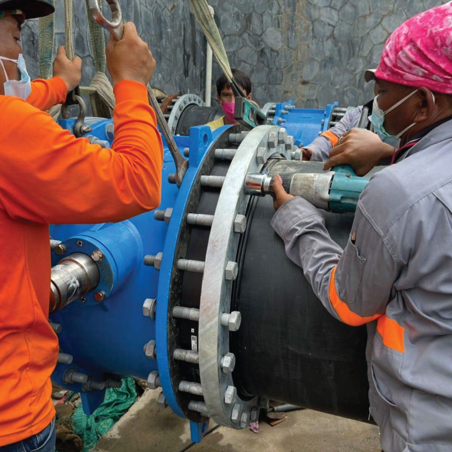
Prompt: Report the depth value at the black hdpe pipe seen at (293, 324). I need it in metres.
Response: 1.697 m

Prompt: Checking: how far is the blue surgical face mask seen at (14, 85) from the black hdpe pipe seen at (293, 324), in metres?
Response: 0.850 m

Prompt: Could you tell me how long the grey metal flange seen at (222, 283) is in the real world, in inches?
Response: 27.9 in

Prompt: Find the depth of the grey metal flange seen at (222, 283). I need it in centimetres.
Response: 164.9 cm

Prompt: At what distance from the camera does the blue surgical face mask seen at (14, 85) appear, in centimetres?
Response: 149.6 cm

